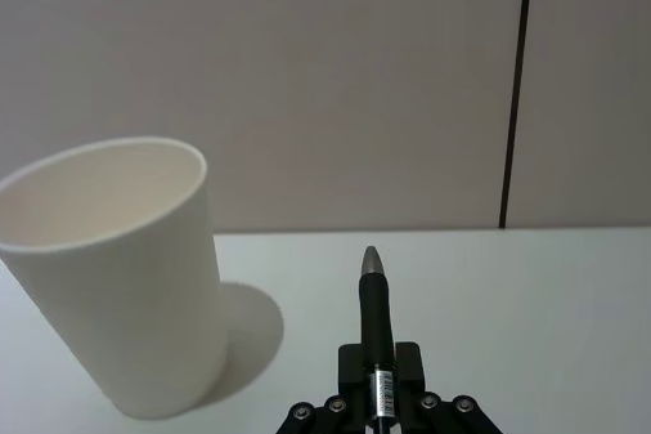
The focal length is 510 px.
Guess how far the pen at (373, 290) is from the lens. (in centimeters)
17.1 cm or so.

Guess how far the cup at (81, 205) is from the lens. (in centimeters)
23.7 cm or so.

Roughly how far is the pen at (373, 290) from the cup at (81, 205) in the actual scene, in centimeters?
The distance is about 15.5 cm.

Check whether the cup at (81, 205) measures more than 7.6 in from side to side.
Nope.

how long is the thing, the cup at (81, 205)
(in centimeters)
12.7 cm.

